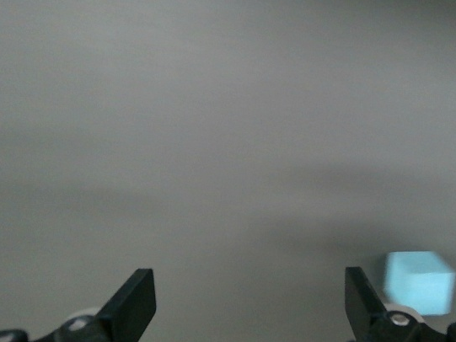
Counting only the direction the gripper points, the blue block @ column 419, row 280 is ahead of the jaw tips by 10 in.
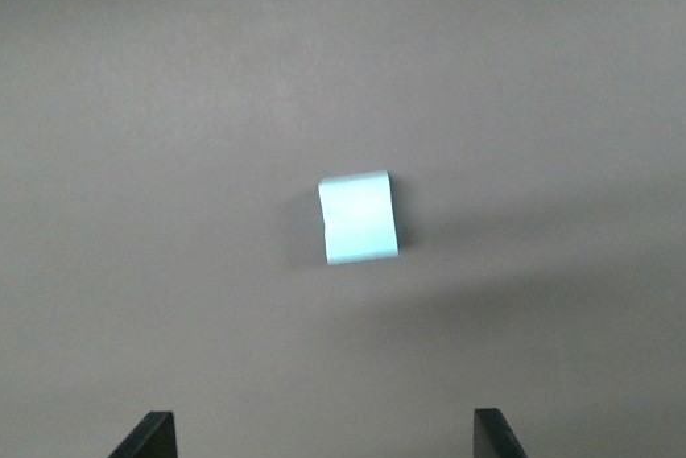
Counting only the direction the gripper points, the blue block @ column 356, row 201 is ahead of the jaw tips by 10 in.
